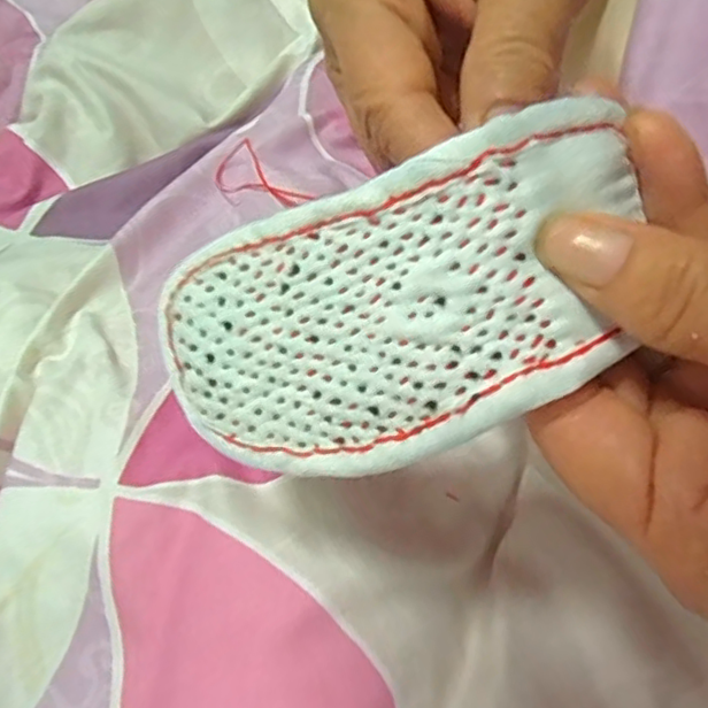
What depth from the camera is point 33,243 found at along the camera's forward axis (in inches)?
13.86

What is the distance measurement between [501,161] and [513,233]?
1.4 centimetres

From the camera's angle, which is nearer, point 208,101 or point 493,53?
point 493,53

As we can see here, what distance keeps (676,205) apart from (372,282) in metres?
0.066

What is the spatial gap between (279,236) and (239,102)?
0.280 meters

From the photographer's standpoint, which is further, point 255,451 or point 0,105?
point 0,105

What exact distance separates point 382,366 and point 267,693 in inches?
4.24

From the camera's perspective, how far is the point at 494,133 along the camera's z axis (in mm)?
137

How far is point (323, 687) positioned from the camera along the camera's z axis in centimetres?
19.6

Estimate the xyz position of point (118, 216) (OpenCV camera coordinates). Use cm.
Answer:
(-12.9, -7.5, 37.9)

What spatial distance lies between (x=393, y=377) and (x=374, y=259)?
25 mm

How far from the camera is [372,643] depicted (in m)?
0.205

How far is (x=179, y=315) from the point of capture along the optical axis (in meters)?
0.166

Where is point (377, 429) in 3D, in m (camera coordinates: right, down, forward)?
(0.005, 0.016, 0.151)

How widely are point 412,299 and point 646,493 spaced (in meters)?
0.060

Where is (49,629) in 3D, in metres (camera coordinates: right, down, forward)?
(-0.104, 0.094, 0.237)

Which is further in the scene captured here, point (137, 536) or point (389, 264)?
point (137, 536)

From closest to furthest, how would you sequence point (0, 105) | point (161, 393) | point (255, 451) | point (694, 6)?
point (255, 451)
point (694, 6)
point (161, 393)
point (0, 105)

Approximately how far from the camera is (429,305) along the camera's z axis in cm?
14.2

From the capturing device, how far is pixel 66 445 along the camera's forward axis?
9.89 inches

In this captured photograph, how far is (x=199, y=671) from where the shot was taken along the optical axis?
0.204 m

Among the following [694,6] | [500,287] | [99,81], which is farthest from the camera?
[99,81]

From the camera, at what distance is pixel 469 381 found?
142 mm
